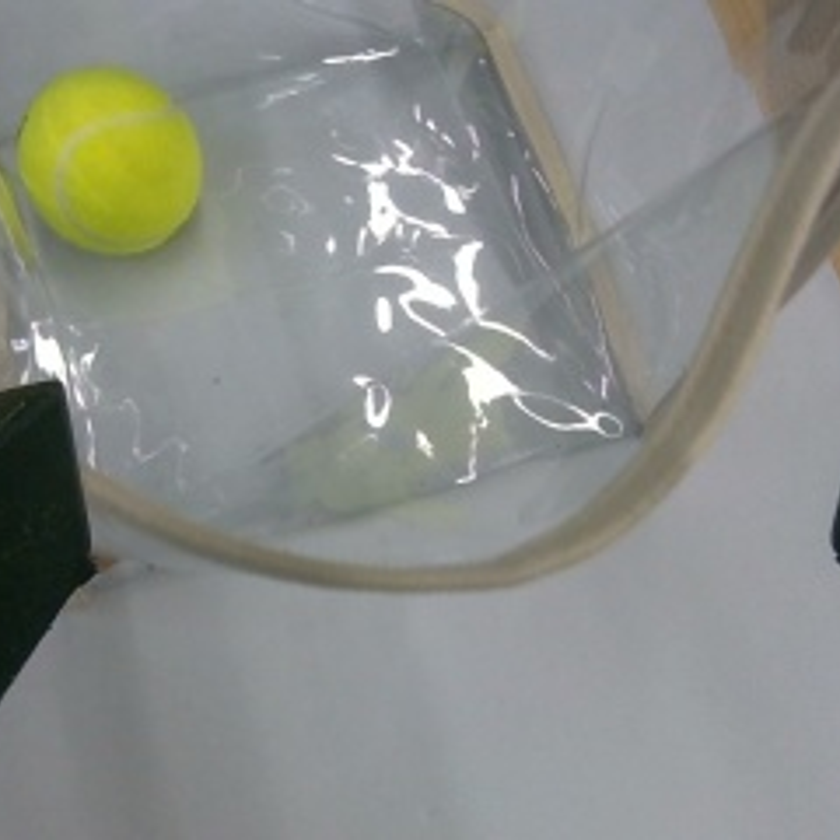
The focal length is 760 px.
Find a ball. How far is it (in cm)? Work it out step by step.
Position in the image: (110, 159)
Edges: (110, 68), (110, 253)
Apparent span = 253 - 68 = 185 px
Real span: about 6.7 cm
Distance = focal length * real span / apparent span = 760 * 6.7 / 185 = 27.5 cm
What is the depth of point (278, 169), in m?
0.335
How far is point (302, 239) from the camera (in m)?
0.329
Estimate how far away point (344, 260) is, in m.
0.328
